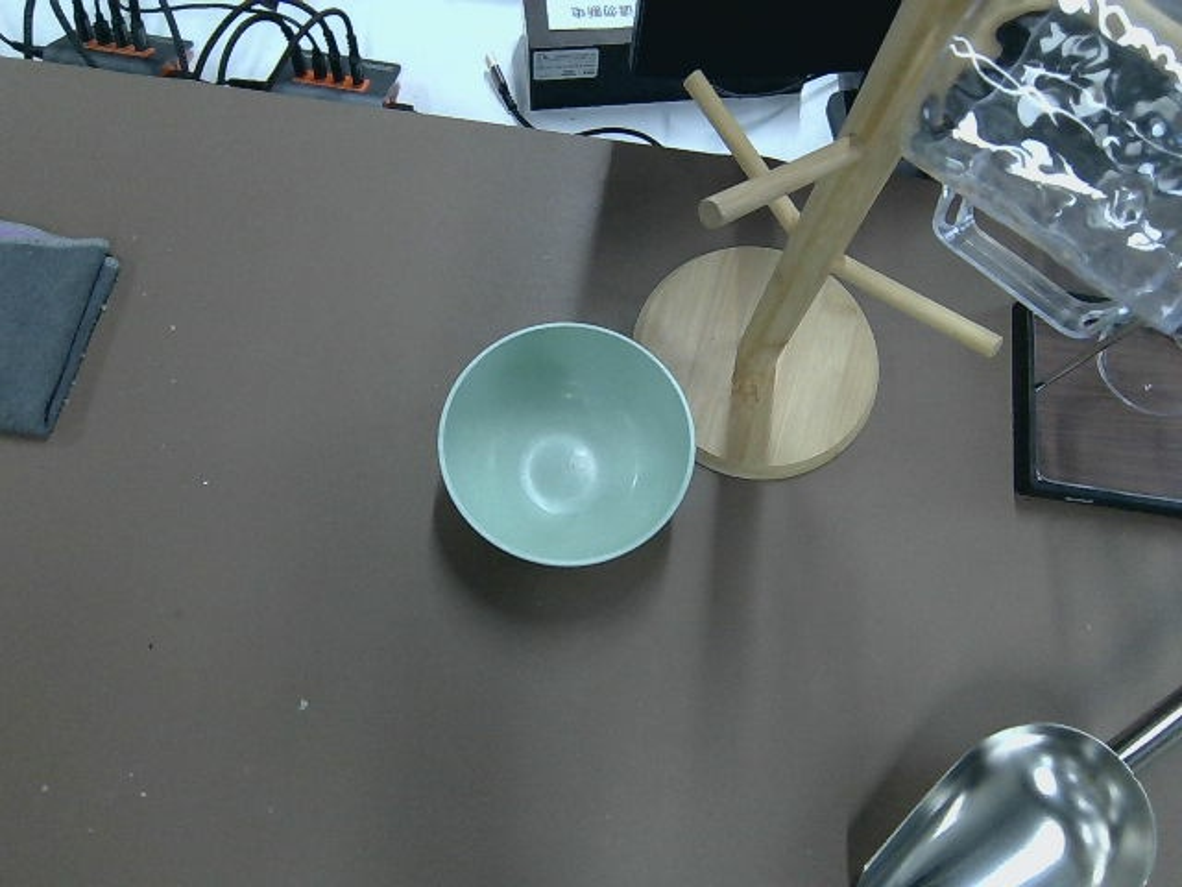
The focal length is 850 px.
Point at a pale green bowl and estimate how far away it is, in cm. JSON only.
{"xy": [567, 424], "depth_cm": 49.7}
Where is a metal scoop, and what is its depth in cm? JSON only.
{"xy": [1044, 804], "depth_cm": 43.5}
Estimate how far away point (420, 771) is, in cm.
44.5
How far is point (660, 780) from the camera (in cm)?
44.8
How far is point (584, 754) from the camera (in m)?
0.451
